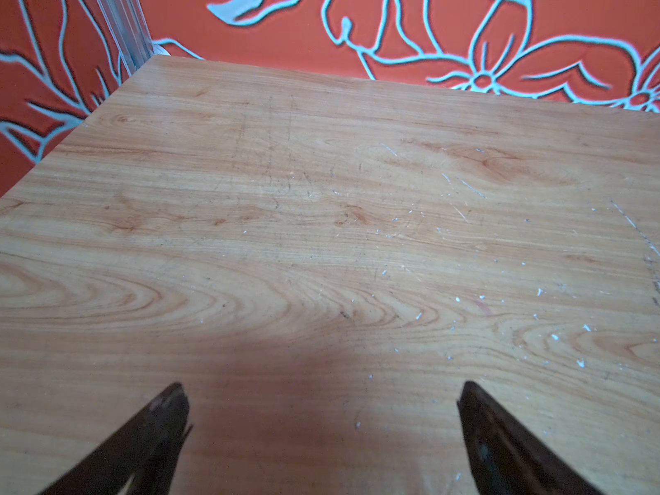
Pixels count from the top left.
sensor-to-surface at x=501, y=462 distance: 69 millimetres
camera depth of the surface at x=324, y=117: 321 millimetres
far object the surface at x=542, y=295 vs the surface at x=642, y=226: The surface at x=642, y=226
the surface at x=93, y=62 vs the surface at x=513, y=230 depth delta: 96 millimetres
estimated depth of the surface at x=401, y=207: 249 millimetres
